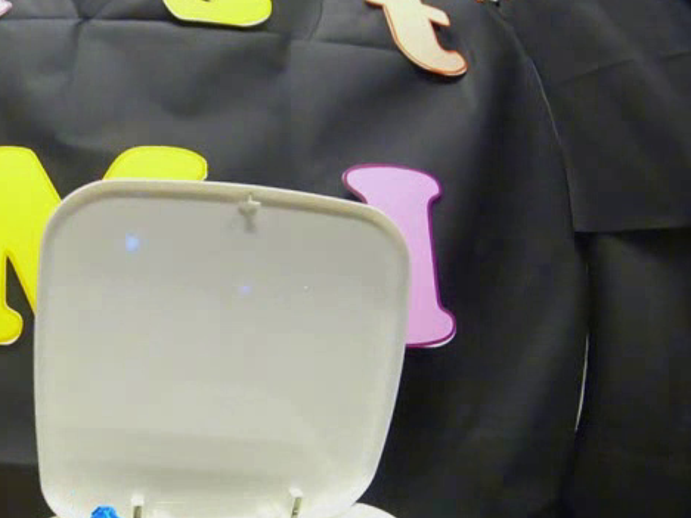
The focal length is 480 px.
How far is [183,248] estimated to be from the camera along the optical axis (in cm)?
18.8

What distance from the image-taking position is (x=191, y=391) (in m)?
0.189

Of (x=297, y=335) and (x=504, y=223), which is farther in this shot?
(x=504, y=223)

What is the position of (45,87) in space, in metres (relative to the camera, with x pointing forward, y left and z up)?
(0.521, 0.370, 0.295)

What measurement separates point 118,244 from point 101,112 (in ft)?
1.606

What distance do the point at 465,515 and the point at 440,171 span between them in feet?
2.007

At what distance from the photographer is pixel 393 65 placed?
805mm

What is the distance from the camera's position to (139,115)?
580mm

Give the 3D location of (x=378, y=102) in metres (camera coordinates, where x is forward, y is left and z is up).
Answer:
(0.772, -0.079, 0.298)

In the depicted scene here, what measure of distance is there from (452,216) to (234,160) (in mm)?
343

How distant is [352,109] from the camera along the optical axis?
2.484ft

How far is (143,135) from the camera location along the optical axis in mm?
575

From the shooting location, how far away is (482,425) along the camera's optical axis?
0.689 meters

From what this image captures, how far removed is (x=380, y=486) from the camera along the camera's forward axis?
63.9 centimetres

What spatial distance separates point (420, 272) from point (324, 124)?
0.957 feet

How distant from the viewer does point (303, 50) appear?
2.492 ft

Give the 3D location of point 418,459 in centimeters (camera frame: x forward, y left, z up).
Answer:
(65.8, -13.3, -32.5)

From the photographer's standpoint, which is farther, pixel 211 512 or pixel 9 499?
pixel 9 499

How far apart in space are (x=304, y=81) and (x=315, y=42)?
12.0 cm

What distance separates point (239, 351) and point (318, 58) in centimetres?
71.8

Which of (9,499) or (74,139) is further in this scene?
(74,139)

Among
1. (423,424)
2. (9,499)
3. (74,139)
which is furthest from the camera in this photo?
(423,424)

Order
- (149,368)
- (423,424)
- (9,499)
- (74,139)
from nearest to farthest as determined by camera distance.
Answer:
(149,368) → (9,499) → (74,139) → (423,424)
